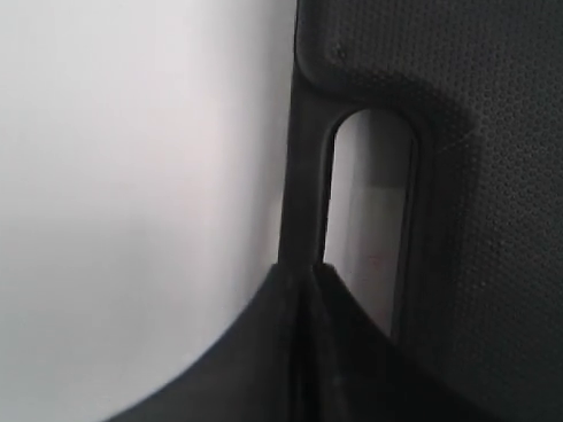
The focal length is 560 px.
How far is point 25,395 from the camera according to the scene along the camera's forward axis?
22.4cm

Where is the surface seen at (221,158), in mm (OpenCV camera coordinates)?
(-22, -19, 205)

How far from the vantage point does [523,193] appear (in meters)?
0.147

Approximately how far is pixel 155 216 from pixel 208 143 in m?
0.033

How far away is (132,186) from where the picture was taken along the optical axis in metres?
0.209

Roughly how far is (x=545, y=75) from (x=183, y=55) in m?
0.119

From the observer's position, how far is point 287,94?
0.654ft

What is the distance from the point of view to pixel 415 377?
0.245ft

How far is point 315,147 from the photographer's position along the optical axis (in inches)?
6.16

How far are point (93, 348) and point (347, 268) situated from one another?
0.328ft

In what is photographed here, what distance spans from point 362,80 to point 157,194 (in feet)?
0.316

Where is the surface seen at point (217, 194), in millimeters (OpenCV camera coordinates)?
(-23, -6, 207)

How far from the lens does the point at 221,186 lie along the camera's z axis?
0.207 metres

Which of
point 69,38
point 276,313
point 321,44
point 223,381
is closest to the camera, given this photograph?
point 223,381

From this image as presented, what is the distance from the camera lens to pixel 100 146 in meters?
0.208

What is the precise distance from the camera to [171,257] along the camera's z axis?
0.698 feet

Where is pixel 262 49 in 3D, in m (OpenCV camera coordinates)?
(-0.007, -0.057, 0.197)

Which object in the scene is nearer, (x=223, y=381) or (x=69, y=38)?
(x=223, y=381)

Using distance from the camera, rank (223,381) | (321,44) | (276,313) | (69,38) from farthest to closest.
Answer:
(69,38)
(321,44)
(276,313)
(223,381)

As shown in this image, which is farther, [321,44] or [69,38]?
[69,38]

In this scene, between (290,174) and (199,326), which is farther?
(199,326)

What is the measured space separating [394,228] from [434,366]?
5.9 centimetres

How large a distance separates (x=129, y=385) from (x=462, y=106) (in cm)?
15.9
